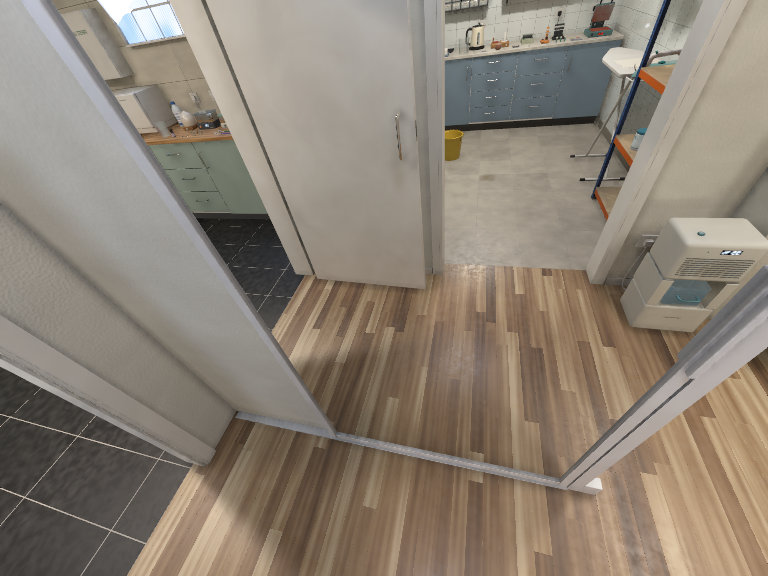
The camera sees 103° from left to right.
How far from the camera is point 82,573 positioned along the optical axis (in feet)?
4.232

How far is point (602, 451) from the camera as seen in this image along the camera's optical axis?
3.102 feet

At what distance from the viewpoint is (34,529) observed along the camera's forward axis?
1.434m

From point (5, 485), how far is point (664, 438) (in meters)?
3.252

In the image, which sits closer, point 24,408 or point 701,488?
point 701,488

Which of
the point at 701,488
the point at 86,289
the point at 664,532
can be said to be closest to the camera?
the point at 86,289

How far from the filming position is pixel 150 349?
47.97 inches

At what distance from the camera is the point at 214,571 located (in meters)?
1.234

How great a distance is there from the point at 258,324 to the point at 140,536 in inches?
51.91

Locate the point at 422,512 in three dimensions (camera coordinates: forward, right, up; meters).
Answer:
(1.276, 0.161, -0.939)

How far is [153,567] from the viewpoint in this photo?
127.1 cm

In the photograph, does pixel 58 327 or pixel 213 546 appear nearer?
pixel 58 327

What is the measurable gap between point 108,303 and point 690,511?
2.277 metres

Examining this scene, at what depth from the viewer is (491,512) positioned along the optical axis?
124.4cm

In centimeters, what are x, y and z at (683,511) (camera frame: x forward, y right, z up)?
(116.7, 114.6, -85.5)

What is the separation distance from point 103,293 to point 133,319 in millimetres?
142

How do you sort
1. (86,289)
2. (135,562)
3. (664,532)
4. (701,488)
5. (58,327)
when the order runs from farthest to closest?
(135,562) > (701,488) > (664,532) > (86,289) > (58,327)

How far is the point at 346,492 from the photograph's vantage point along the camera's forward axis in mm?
1364

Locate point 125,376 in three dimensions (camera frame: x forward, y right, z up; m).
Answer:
(1.135, -0.962, -0.329)

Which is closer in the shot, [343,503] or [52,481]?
[343,503]

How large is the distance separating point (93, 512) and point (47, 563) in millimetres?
200

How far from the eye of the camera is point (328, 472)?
1432 millimetres

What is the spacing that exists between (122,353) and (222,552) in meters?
0.923
